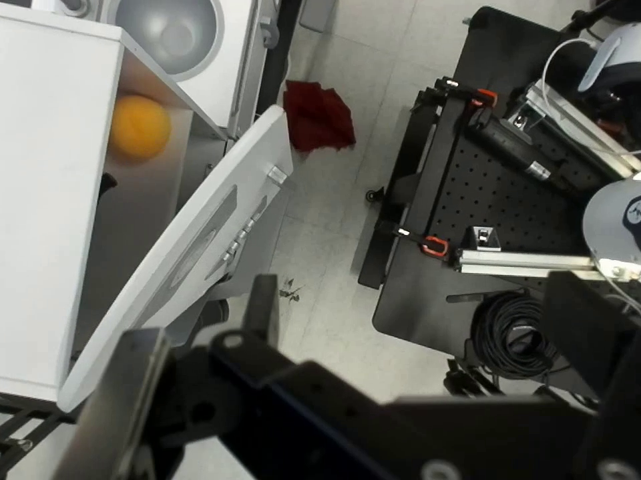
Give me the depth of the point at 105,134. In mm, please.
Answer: 326 mm.
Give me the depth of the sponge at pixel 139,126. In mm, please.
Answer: 506 mm.
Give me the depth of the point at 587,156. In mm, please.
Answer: 829 mm.
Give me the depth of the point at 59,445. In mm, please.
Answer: 1660 mm.
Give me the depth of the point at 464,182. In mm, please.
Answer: 848 mm.
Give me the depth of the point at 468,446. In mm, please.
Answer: 84 mm.
